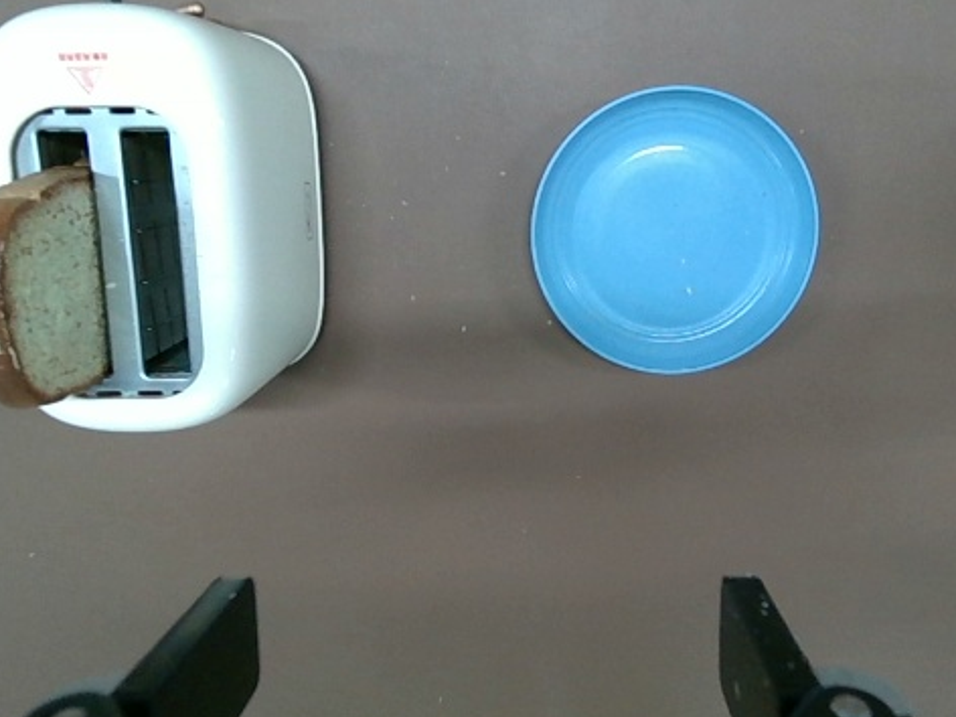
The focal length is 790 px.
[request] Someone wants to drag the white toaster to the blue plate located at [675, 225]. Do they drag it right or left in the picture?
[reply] right
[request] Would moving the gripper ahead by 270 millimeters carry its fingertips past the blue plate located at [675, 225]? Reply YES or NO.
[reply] NO
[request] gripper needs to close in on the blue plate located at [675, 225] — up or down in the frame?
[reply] up
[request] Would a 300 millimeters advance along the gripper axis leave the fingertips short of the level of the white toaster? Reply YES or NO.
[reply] NO
